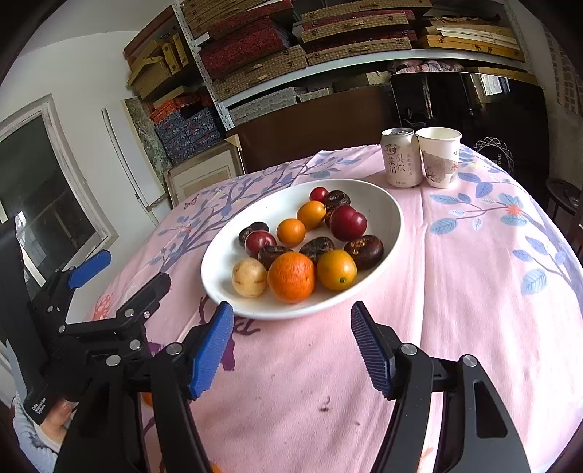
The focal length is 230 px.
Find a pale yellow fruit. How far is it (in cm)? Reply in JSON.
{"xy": [250, 275], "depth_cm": 22.2}
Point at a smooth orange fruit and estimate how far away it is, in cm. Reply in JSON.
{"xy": [292, 273], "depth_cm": 19.4}
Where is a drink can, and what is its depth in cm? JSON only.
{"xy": [399, 145], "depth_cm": 28.1}
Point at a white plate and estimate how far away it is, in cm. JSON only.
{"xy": [383, 214], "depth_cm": 26.2}
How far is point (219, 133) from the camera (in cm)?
124.5
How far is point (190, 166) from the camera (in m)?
1.281
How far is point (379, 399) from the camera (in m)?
0.125
